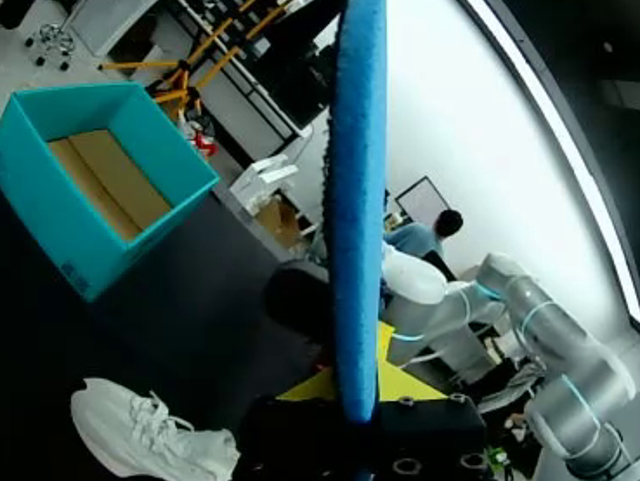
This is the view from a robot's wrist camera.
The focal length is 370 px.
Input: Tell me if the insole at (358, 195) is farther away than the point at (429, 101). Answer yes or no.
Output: no
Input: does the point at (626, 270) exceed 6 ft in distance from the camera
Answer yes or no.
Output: yes
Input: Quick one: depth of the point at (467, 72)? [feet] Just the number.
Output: 9.1
